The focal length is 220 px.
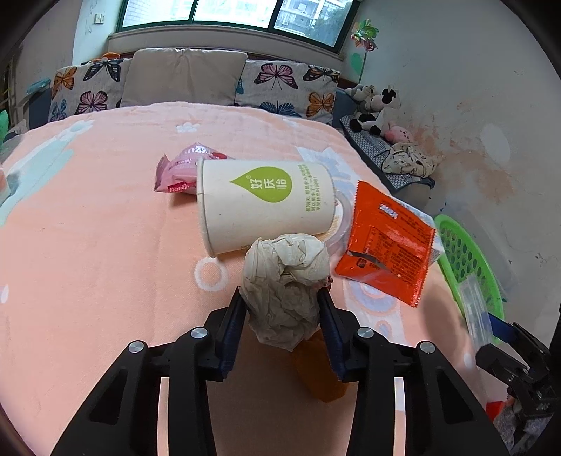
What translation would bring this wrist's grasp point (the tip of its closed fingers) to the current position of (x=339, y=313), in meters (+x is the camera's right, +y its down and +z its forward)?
(0.028, 0.000, -0.037)

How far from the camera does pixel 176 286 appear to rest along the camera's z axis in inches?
5.43

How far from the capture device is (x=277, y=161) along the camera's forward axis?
0.131m

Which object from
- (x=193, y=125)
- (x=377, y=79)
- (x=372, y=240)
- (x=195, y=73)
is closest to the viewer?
(x=372, y=240)

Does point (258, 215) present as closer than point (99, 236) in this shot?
Yes

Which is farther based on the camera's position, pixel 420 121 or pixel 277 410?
pixel 420 121

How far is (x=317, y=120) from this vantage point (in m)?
1.037

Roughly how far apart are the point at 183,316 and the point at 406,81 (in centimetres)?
153.6

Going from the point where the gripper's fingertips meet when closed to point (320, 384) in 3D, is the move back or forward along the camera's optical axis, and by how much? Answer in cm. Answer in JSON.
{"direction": "back", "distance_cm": 2.4}

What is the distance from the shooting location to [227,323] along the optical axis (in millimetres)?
83

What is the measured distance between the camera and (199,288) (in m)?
0.143

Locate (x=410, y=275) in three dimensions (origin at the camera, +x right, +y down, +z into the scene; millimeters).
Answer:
(125, 35, 176)

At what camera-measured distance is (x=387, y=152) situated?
3.118ft

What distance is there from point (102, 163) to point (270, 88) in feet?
3.070

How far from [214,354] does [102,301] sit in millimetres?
109

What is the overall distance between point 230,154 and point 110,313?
0.762 ft

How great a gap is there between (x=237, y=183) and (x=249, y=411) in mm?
134

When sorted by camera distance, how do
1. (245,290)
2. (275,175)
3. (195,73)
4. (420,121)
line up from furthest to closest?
1. (420,121)
2. (195,73)
3. (275,175)
4. (245,290)

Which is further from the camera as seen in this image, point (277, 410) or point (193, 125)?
point (193, 125)

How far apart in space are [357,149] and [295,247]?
124.4cm

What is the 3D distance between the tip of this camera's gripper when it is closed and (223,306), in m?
0.041

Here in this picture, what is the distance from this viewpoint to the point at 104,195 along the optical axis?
0.545 feet

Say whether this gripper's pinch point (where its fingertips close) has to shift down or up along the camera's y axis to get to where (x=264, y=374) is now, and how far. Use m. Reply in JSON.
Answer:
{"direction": "down", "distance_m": 0.051}

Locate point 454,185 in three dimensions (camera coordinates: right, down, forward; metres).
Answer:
(0.864, -0.265, 0.782)

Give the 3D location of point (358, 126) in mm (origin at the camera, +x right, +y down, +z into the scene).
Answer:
(470, -668, 1100)

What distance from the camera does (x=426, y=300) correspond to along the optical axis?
194mm

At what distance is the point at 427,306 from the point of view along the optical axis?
188mm
